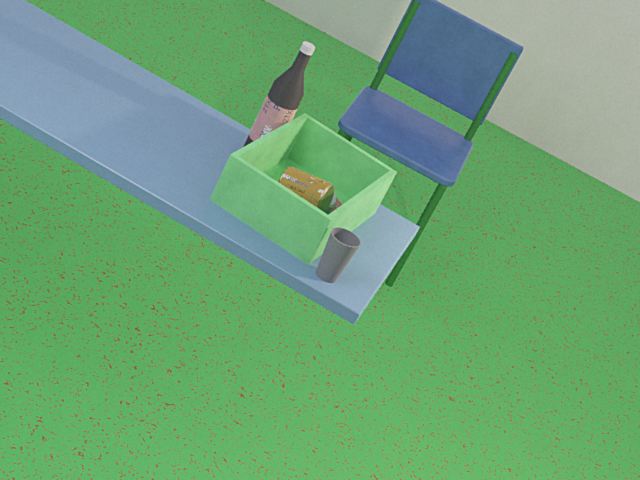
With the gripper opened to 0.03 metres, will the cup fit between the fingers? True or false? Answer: False.
